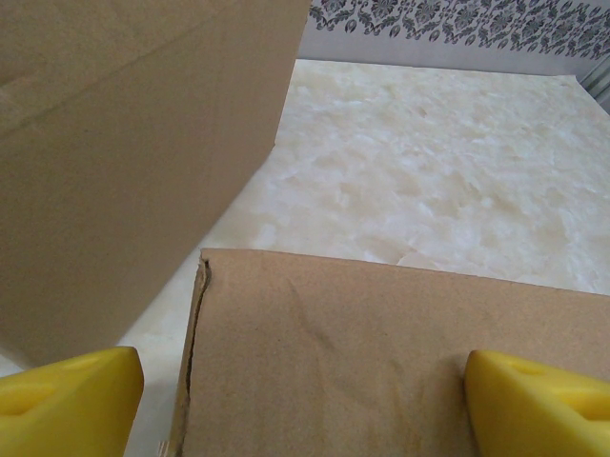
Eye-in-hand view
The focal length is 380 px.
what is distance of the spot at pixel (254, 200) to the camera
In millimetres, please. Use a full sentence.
From the viewpoint of this photo, the spot at pixel (254, 200) is 276 millimetres away.
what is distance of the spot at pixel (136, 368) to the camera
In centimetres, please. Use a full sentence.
The range from the camera to the spot at pixel (136, 368) is 9.2 centimetres.
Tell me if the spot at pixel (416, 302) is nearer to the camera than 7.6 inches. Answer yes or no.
Yes
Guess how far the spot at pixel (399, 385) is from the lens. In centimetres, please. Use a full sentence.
The distance from the camera to the spot at pixel (399, 385) is 9.0 centimetres.
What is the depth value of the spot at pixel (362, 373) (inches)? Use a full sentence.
The distance from the camera to the spot at pixel (362, 373) is 3.5 inches.
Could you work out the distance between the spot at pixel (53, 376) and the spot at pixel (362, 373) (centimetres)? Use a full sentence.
The distance from the spot at pixel (53, 376) to the spot at pixel (362, 373) is 6.7 centimetres.
